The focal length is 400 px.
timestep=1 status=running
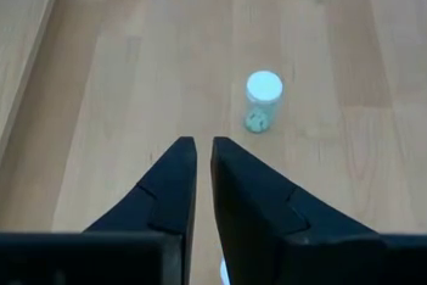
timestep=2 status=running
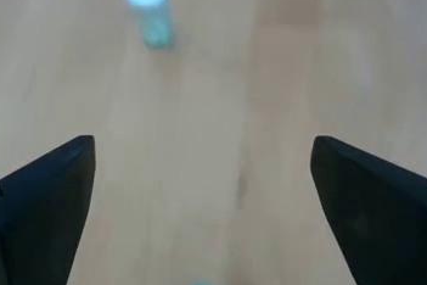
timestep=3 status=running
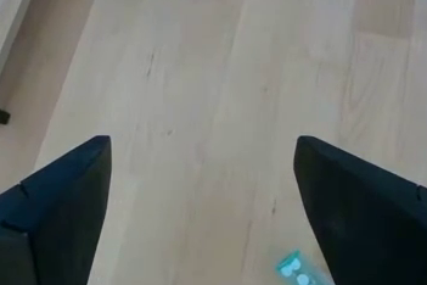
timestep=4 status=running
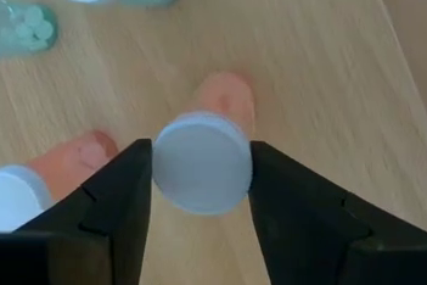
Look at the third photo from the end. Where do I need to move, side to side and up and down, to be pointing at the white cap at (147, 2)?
22mm to the left / 23mm up.
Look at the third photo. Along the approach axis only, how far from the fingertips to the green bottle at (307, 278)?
118mm.
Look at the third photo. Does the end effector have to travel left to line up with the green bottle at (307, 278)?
No.
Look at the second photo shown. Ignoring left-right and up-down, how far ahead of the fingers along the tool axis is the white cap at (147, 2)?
153mm.
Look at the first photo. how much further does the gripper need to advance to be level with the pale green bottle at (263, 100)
177mm.
